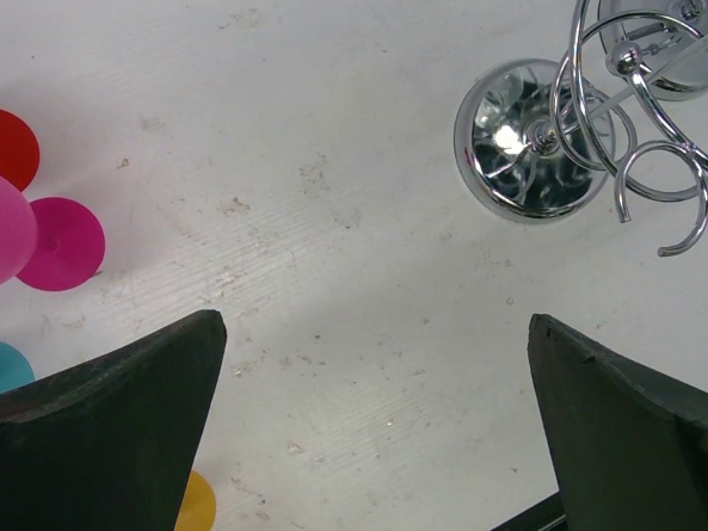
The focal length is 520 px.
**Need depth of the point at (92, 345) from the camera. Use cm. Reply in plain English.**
I'd say 42.5 cm.

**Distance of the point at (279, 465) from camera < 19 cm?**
nope

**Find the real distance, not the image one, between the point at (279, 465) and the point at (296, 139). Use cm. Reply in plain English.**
approx 27.4 cm

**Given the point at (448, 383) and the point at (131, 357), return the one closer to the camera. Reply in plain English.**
That's the point at (131, 357).

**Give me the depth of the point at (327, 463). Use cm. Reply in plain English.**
About 43.7 cm.

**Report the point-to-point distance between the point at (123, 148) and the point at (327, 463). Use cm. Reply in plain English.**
That's roughly 30.9 cm.

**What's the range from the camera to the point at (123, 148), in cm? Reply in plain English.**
43.1 cm or so.

